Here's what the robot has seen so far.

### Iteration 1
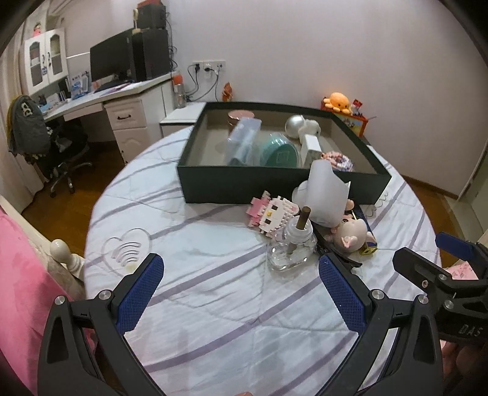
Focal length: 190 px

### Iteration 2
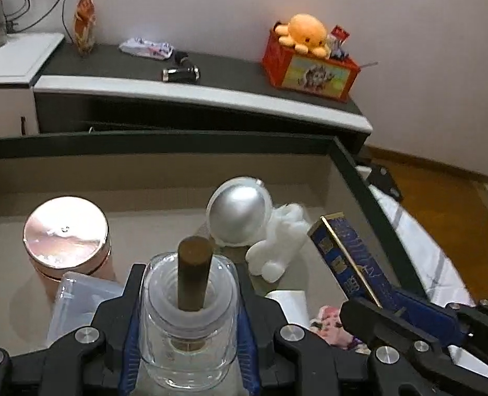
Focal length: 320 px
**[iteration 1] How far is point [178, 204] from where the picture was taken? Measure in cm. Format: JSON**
{"estimate_cm": 22.2}

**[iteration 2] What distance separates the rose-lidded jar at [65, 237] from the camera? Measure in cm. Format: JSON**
{"estimate_cm": 13.7}

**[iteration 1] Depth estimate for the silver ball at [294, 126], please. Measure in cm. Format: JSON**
{"estimate_cm": 32.0}

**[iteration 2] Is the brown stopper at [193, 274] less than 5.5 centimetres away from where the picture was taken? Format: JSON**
{"estimate": false}

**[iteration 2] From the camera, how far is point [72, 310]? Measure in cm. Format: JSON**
{"estimate_cm": 11.0}

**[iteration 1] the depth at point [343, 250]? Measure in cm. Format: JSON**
{"estimate_cm": 16.8}

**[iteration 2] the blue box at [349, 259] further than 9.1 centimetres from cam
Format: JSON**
{"estimate": true}

